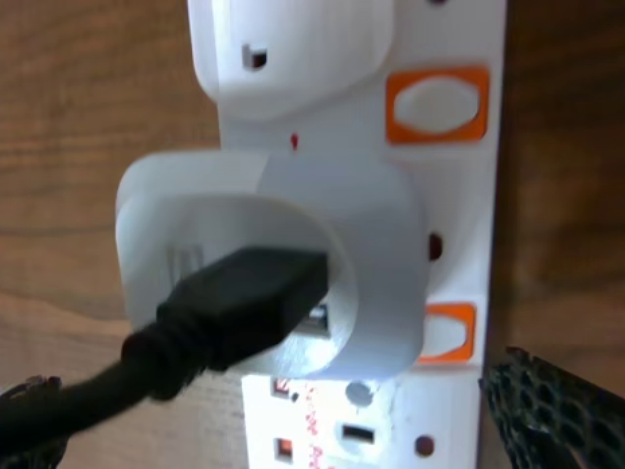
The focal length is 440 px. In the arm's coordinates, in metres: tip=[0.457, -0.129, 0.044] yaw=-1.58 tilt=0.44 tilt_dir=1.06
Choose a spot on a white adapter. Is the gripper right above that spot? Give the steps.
White adapter: at (210, 202)
Spot straight below the gripper: (322, 311)
Error right in the picture ~ -0.006 m
Error up in the picture ~ 0.044 m
Picture right, in the arm's axes = (cos(yaw), sin(yaw)) = (cos(-1.58), sin(-1.58)) = (-0.009, -1.000)
Picture up, in the arm's axes = (-sin(yaw), cos(yaw)) = (1.000, -0.009)
Move = error right * picture right + error up * picture up = -0.006 * (-0.009, -1.000) + 0.044 * (1.000, -0.009) = (0.044, 0.006) m
Goal = tip + move = (0.457, -0.129) + (0.044, 0.006) = (0.501, -0.123) m
Length of the move = sqrt(0.044**2 + 0.006**2) = 0.044 m
Lined up (within 0.02 m)? 0.044 >= 0.02, so no
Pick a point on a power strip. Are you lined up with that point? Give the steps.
Power strip: at (335, 430)
Spot straight below the gripper: (322, 311)
Error right in the picture ~ 0.011 m
Error up in the picture ~ -0.025 m
Picture right, in the arm's axes = (cos(yaw), sin(yaw)) = (cos(-1.58), sin(-1.58)) = (-0.009, -1.000)
Picture up, in the arm's axes = (-sin(yaw), cos(yaw)) = (1.000, -0.009)
Move = error right * picture right + error up * picture up = 0.011 * (-0.009, -1.000) + (-0.025) * (1.000, -0.009) = (-0.025, -0.011) m
Goal = tip + move = (0.457, -0.129) + (-0.025, -0.011) = (0.432, -0.140) m
Length of the move = sqrt((-0.025)**2 + (-0.011)**2) = 0.027 m
Lined up (within 0.02 m)? 0.027 >= 0.02, so no
